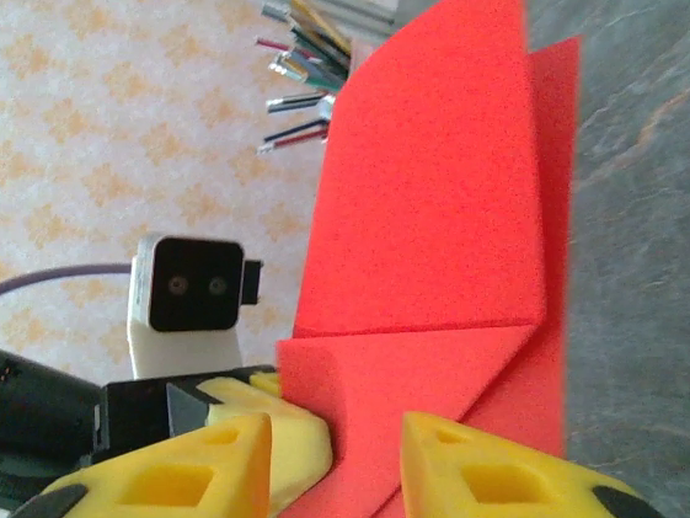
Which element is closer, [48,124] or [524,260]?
[524,260]

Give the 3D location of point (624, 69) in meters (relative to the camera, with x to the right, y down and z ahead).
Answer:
(0.159, -0.108, 0.273)

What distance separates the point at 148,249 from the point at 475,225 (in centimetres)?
14.3

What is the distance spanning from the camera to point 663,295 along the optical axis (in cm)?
22.7

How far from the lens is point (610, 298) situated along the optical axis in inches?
10.03

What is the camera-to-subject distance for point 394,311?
139 millimetres

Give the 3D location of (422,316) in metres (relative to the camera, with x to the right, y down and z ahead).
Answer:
(0.021, 0.016, 0.131)

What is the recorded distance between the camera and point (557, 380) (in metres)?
0.108

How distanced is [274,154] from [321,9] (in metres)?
0.223

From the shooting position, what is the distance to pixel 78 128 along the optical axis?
628 mm

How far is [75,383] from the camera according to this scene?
9.51 inches

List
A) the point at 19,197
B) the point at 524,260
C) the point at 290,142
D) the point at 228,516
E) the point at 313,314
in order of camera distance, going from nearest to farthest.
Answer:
the point at 228,516 → the point at 524,260 → the point at 313,314 → the point at 290,142 → the point at 19,197

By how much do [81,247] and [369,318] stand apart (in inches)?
24.09

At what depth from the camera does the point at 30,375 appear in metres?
0.227

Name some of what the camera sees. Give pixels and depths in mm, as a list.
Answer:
- folded paper plane [429, 209]: 136 mm

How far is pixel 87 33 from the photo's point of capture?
624mm

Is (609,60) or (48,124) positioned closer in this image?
(609,60)

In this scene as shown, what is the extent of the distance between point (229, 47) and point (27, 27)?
0.255m
